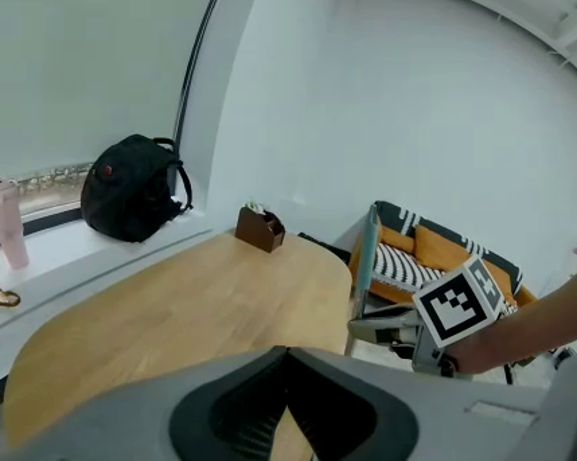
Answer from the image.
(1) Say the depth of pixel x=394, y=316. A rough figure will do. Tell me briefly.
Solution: About 10 inches.
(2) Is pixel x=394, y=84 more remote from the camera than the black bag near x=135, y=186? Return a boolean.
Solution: True
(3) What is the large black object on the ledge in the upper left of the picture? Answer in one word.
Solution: Backpack
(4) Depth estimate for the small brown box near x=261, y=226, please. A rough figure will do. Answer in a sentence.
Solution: That's 27 inches.
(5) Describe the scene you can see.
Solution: A light wooden table with rounded corners stands beside a white window ledge, with a small brown box at its far end. A black bag and a pink bottle-like container sit on the ledge. On the right, in front of a seat with orange and black-and-white striped cushions, someone's arm reaches in beside a gripper that has a cube with black-and-white markers on it.
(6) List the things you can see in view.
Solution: I can see a wooden table, a black backpack, a pink bottle-like container, a brown box, a seat with cushions, a cube with black-and-white markers, a person's arm and gripper parts.
